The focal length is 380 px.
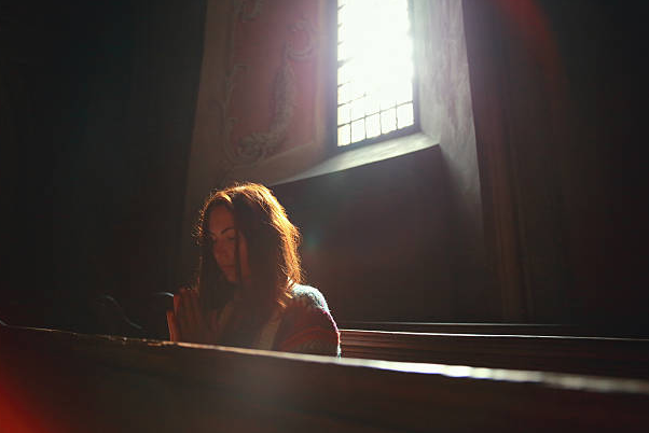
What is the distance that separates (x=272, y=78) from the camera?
4.94 metres

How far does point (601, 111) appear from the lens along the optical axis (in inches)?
86.2

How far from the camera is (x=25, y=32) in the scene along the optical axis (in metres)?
5.80

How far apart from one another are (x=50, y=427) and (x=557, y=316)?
2.56 m

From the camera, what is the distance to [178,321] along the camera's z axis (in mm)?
1213

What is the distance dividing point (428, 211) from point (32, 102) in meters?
6.14

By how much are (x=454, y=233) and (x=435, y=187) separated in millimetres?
451

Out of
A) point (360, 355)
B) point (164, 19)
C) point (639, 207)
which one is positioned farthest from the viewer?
point (164, 19)

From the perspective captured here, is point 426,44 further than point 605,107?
Yes

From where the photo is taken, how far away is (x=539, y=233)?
2.53m

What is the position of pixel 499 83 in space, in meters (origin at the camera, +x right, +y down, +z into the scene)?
(1.30, -0.99, 2.83)

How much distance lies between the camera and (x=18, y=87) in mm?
5724

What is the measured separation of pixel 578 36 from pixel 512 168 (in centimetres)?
87

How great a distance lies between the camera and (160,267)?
502cm

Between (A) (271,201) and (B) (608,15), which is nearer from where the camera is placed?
(A) (271,201)

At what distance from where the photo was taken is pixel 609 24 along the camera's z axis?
2.21 metres

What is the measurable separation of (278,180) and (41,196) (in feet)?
12.8

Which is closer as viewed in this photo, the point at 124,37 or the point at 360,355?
the point at 360,355

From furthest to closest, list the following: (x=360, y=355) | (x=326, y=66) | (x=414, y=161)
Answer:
(x=326, y=66) > (x=414, y=161) > (x=360, y=355)

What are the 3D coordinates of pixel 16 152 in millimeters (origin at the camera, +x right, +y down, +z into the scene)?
(-4611, -961, 5689)

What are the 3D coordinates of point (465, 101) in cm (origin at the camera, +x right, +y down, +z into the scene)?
(113, -93, 308)

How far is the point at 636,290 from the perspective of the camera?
2.01 meters

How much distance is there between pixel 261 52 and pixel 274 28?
0.35 meters
